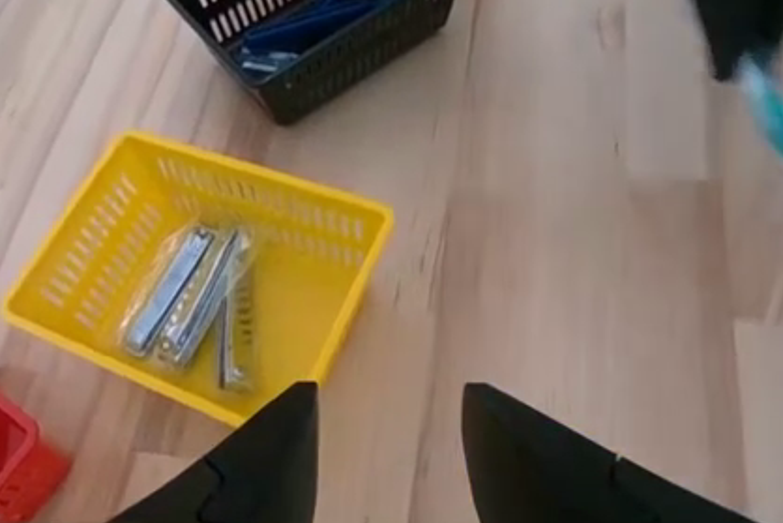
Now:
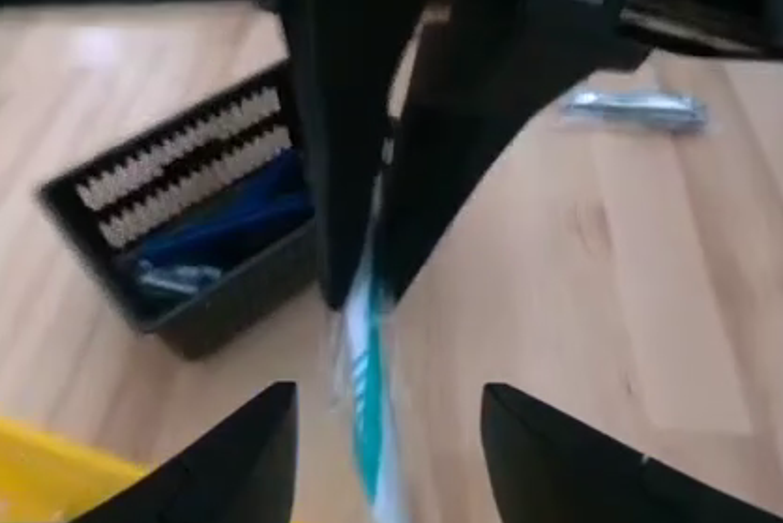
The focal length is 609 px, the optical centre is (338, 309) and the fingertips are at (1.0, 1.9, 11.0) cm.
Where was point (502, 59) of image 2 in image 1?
out of view
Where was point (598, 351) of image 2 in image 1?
[598, 122]
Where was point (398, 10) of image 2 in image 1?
out of view
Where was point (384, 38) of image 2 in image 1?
out of view
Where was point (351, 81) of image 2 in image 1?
out of view
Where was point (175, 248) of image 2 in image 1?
[267, 38]
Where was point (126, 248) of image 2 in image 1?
[230, 39]
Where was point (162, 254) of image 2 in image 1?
[257, 42]
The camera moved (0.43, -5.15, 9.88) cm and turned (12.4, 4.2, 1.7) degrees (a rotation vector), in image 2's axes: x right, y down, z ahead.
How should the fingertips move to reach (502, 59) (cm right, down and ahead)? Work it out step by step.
Same point in image 1: out of view, so can't triangulate
Depth ≈ 11.8 cm
Right of the camera = (x − centre x) × depth ÷ focal length = (502 − 338) × 11.8 ÷ 609 = 3.2 cm
Down from the camera = (y − centre y) × depth ÷ focal length = (59 − 309) × 11.8 ÷ 609 = -4.8 cm
Offset = (right, down, depth) − fingertips = (3.2, -4.8, 11.8) − (1.0, 1.9, 11.0) = (2.2, -6.7, 0.8) cm
Between the fingers? no
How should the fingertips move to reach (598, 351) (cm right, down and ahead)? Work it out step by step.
Same point in image 1: (598, 122)
Lens distortion: small
Corrected for the turn = (598, 122) rotated by (-12.4, -4.2, -1.7) degrees = (534, 256)
Disparity in y = 256 − 351 = -95 px
Pixels from centre = 256 − 309 = -53 px
Depth = (focal length × move down − pixels from centre × move ahead) ÷ disparity = (609 × (-5.15) − (-53) × 9.88) ÷ (-95) = (-3136.35 − (-523.64)) ÷ (-95) = -2612.71 ÷ (-95) = 27.5 cm
Right of the camera = (x − centre x) × depth ÷ focal length = (598 − 338) × 27.5 ÷ 609 = 11.7 cm
Down from the camera = (y − centre y) × depth ÷ focal length = (351 − 309) × 27.5 ÷ 609 = 1.9 cm
Offset = (right, down, depth) − fingertips = (11.7, 1.9, 27.5) − (1.0, 1.9, 11.0) = (10.7, 0.0, 16.5) cm
Between the fingers? no
